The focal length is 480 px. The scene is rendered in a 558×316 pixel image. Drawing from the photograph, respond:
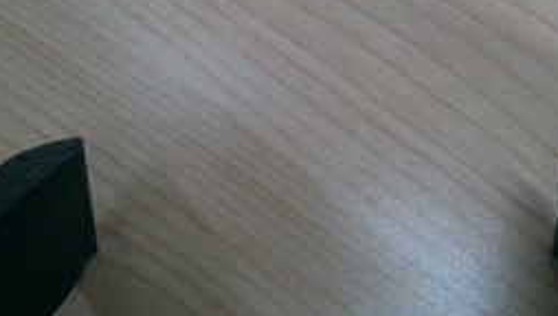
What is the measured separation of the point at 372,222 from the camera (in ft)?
0.330

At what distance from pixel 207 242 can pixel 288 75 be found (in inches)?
1.71

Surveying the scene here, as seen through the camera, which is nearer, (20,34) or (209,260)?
(209,260)

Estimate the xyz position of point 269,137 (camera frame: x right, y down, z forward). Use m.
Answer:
(-0.002, -0.005, 0.108)

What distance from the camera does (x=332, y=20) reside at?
0.120m

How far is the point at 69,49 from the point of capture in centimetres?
11.7

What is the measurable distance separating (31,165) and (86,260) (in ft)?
0.097

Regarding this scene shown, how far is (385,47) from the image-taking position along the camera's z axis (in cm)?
11.7

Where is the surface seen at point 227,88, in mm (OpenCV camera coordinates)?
(-12, -17, 113)

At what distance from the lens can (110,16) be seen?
4.76 inches

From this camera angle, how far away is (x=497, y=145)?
0.107m

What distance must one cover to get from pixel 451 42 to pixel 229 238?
0.237 feet

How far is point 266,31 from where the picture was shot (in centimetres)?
11.9

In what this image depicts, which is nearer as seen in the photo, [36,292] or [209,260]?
[36,292]

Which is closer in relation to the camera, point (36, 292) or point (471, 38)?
point (36, 292)

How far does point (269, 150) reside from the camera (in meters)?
0.107

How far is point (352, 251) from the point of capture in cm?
9.8

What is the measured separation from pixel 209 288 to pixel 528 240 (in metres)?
0.066

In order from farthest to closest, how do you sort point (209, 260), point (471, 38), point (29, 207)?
point (471, 38)
point (209, 260)
point (29, 207)

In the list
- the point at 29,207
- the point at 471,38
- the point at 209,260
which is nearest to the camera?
the point at 29,207

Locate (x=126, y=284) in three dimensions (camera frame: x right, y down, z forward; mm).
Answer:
(-30, 25, 96)
